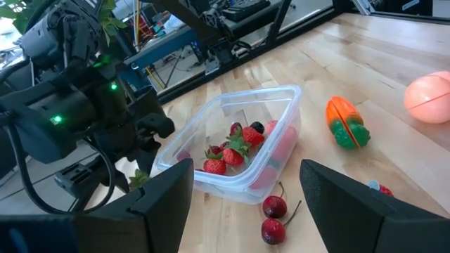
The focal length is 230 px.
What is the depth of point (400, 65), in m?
0.344
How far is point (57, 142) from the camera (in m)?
0.218
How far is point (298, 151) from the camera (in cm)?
30.0
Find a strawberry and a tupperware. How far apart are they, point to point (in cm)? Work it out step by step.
Strawberry: at (233, 159), depth ≈ 30.7 cm
Tupperware: at (263, 105), depth ≈ 34.6 cm
Offset across the image ≈ 8.9 cm
Depth offset = 34.6 - 30.7 = 3.9 cm
Straight-line distance = sqrt(offset across the image^2 + depth offset^2) = sqrt(8.9^2 + 3.9^2) = 9.7 cm
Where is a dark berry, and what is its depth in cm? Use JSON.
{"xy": [256, 126], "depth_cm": 33.5}
